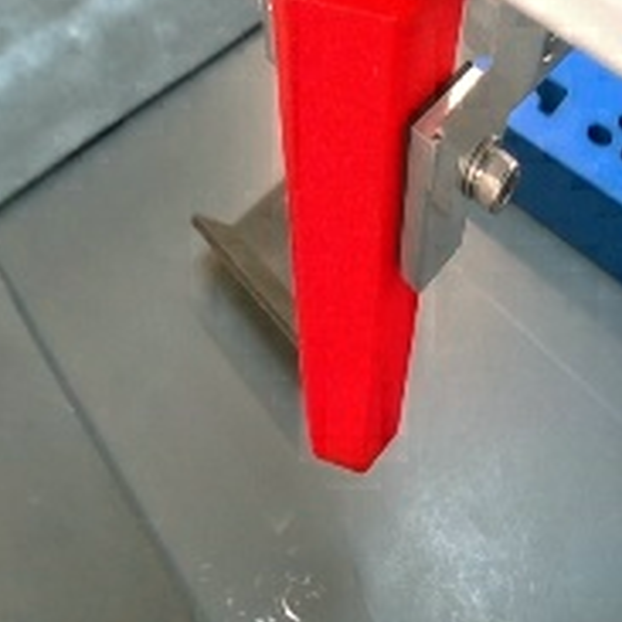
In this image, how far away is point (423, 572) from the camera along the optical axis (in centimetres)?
29.7

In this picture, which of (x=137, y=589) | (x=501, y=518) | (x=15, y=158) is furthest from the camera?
(x=15, y=158)

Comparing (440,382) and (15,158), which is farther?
(15,158)

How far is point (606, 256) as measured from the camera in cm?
36.8

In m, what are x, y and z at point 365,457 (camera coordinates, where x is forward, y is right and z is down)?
(0.194, 0.020, 0.040)

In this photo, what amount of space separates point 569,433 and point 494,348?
0.06m

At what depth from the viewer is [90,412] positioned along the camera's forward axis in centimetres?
36.3

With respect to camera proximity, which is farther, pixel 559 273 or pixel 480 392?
pixel 559 273

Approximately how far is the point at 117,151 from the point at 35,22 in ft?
0.34

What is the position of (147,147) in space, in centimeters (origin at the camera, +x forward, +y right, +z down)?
(47.6, -14.4, -10.9)

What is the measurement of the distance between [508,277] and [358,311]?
27.0 cm

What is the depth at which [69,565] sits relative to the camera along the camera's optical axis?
276 millimetres

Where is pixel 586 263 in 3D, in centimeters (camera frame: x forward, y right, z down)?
(37.9, 20.4, -2.6)

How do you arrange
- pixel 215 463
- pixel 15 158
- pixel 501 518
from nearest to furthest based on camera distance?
pixel 501 518 → pixel 215 463 → pixel 15 158

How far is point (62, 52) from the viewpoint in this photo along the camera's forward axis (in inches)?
18.57

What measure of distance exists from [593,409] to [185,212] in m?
0.32

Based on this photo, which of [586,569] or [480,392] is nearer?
[586,569]

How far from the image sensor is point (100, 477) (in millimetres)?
324

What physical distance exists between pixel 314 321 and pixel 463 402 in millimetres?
216

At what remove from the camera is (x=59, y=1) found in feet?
1.54

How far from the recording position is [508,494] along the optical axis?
1.021ft

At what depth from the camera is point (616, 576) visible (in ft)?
0.94

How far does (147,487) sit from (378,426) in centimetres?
20.0
